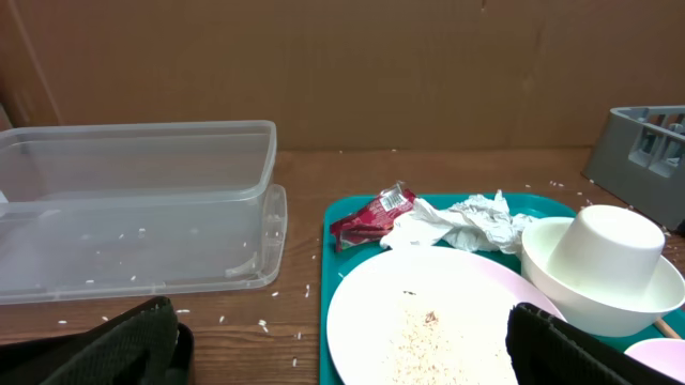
<question>If someone said the camera shows the cup on the gripper's right, would you agree or disagree?</question>
<answer>agree</answer>
<question>If something is placed just right of the red wrapper in the picture, is it on the side of the red wrapper that faces the cup?</question>
<answer>yes</answer>
